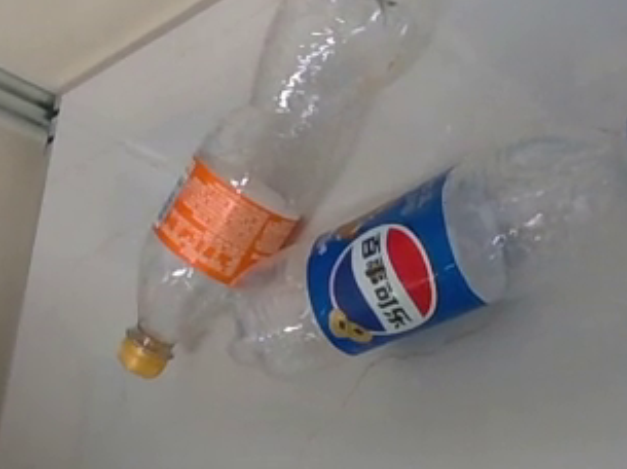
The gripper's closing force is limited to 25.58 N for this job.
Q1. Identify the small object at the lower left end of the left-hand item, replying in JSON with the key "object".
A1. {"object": "bottle cap"}

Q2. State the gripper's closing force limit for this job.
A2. The closing force limit is 25.58 N.

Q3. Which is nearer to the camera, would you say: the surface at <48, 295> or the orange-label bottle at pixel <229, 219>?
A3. The orange-label bottle at pixel <229, 219>.

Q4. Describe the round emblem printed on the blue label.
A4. red, white and blue circle with Chinese characters

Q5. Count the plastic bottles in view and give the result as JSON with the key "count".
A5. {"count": 2}

